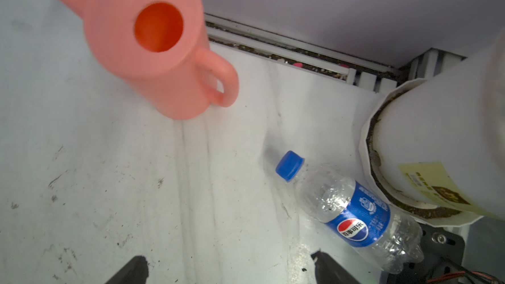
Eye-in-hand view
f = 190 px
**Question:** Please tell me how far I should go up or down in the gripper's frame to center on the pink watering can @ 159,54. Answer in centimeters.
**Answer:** The gripper should go 9 cm up.

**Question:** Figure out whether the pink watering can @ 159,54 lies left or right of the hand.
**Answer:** Hmm, left.

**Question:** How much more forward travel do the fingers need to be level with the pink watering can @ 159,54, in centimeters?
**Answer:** 10 cm forward.

